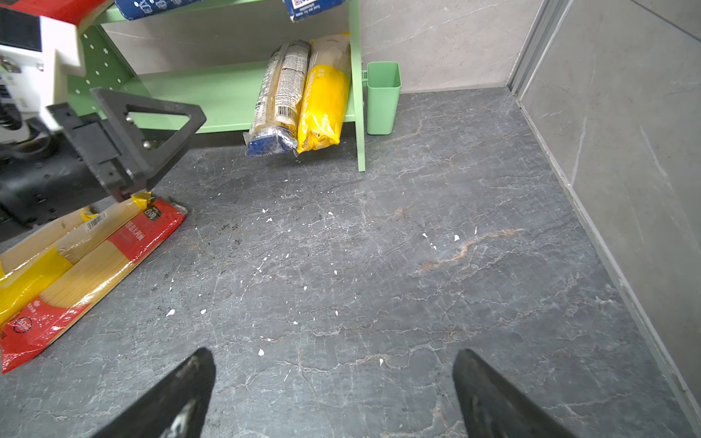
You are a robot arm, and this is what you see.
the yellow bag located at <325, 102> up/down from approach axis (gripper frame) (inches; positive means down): -3
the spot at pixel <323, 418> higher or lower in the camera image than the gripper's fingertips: lower
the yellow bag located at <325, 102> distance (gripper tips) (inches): 12
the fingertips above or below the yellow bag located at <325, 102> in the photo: below
